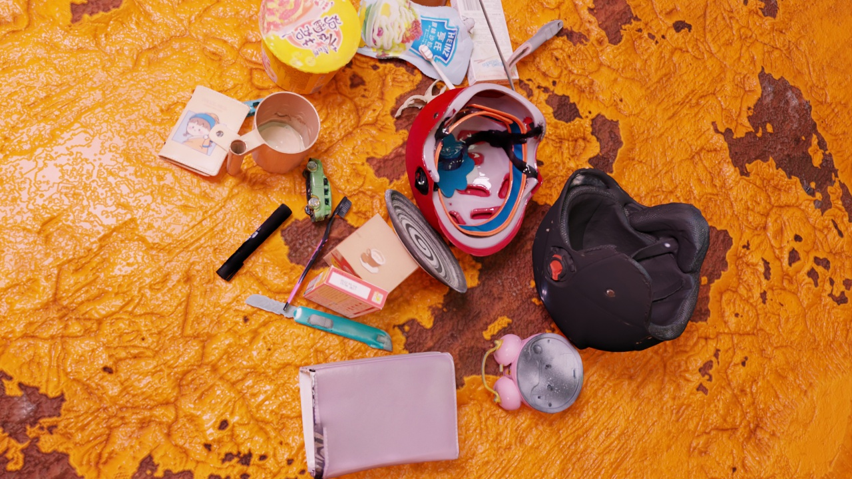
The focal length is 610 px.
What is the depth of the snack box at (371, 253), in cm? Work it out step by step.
Edges: (327, 264), (382, 217)
Physical size parallel to the image plane ≈ 9.9 cm
Size in the image = sqrt((382 - 327)^2 + (264 - 217)^2) = 72 px
Distance = focal length * physical size / size in the image = 610 * 9.9 / 72 = 83.9 cm
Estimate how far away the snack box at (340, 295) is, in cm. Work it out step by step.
Edges: (313, 279), (381, 309)
Physical size parallel to the image plane ≈ 9.6 cm
Size in the image = sqrt((381 - 313)^2 + (309 - 279)^2) = 74 px
Distance = focal length * physical size / size in the image = 610 * 9.6 / 74 = 79.1 cm
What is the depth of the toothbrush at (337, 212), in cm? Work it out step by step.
Edges: (349, 200), (283, 307)
Physical size parallel to the image plane ≈ 17.7 cm
Size in the image = sqrt((349 - 283)^2 + (307 - 200)^2) = 126 px
Distance = focal length * physical size / size in the image = 610 * 17.7 / 126 = 85.7 cm
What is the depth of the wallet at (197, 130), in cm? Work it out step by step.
Edges: (222, 94), (186, 168)
Physical size parallel to the image plane ≈ 11.2 cm
Size in the image = sqrt((222 - 186)^2 + (168 - 94)^2) = 82 px
Distance = focal length * physical size / size in the image = 610 * 11.2 / 82 = 83.3 cm
